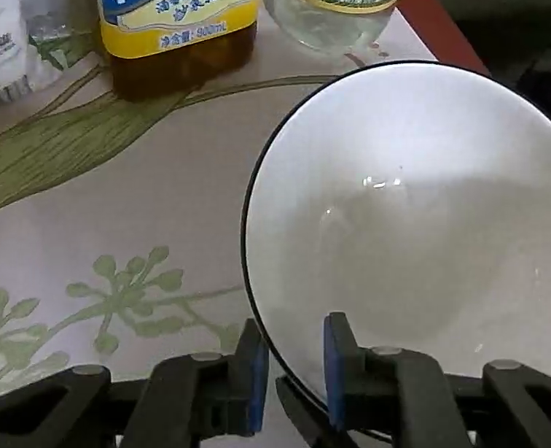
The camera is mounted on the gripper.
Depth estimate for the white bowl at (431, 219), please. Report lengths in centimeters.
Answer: 19.1 cm
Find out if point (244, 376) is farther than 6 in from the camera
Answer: no
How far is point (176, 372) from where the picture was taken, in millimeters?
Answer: 94 mm
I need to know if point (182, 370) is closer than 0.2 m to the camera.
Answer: yes
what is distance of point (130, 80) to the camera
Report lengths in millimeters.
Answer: 234 mm
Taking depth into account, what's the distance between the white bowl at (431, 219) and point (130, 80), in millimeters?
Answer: 144 mm
